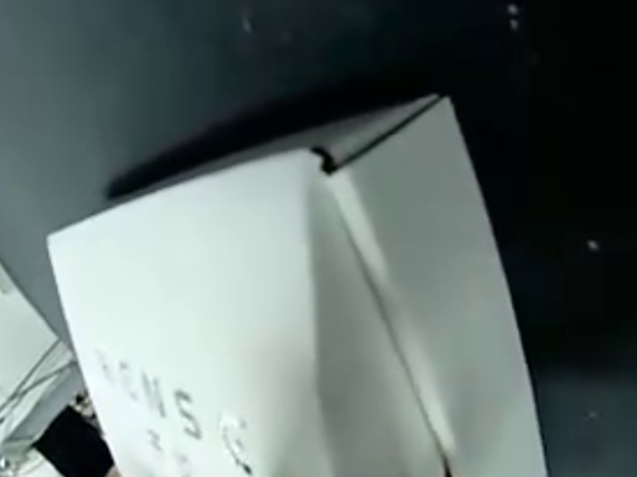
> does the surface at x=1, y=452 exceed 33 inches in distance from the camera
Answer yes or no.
yes
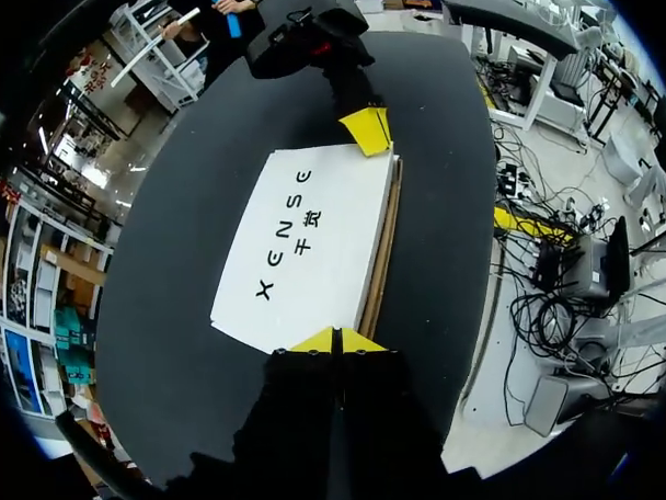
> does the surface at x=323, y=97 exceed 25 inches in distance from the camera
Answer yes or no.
no
